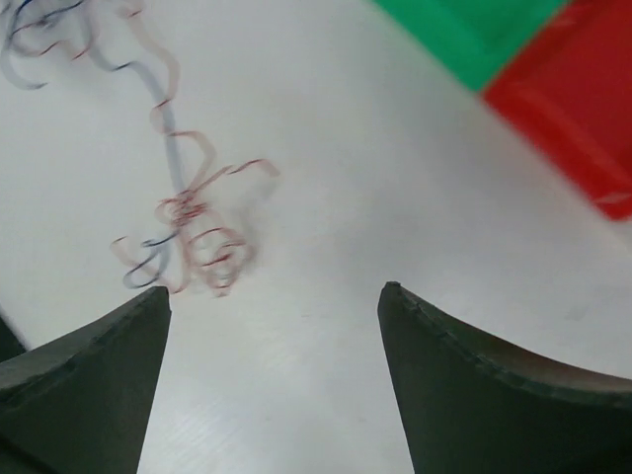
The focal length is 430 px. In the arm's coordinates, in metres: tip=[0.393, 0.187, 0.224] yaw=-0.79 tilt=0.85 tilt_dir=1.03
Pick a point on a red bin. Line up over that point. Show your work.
Red bin: at (592, 91)
Going straight down, the gripper lands at: (347, 246)
Offset right in the image ≈ 0.168 m
Offset up in the image ≈ 0.108 m
Image right, in the arm's axes = (cos(yaw), sin(yaw)) = (cos(-0.79), sin(-0.79)) = (0.704, -0.710)
Image up, in the arm's axes = (-sin(yaw), cos(yaw)) = (0.710, 0.704)
Move = offset right × image right + offset up × image up = 0.168 × (0.704, -0.710) + 0.108 × (0.710, 0.704) = (0.195, -0.043) m
Goal = tip + move = (0.393, 0.187) + (0.195, -0.043) = (0.588, 0.144) m
Length of the move = √(0.195² + (-0.043)²) = 0.200 m
Lined up already (within 0.02 m)? 0.200 ≥ 0.02, so no
